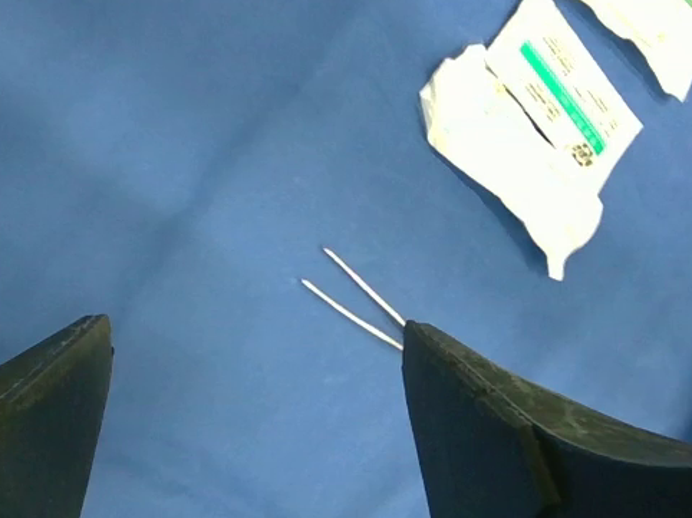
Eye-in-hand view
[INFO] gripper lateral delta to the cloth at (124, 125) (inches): left 1.8
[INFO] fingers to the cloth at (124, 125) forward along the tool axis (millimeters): 91
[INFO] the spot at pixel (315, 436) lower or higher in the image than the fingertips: lower
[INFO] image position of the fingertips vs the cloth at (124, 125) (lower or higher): lower
